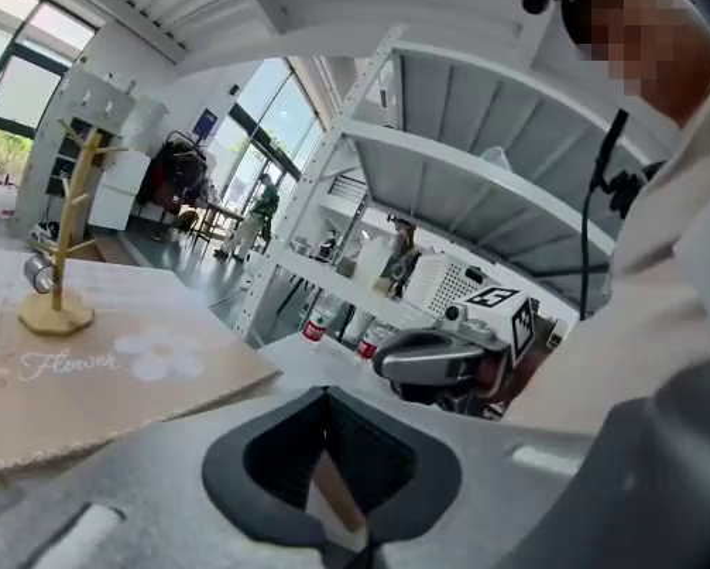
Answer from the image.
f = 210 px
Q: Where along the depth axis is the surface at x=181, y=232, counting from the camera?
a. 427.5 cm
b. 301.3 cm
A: b
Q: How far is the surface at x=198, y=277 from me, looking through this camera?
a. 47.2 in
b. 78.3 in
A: b
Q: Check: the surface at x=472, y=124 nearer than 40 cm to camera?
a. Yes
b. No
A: b
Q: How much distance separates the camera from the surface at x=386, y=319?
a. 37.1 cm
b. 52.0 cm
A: b
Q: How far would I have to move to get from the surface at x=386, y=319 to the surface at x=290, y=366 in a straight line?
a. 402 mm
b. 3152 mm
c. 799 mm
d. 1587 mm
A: a
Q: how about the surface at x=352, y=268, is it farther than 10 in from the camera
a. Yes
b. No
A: a
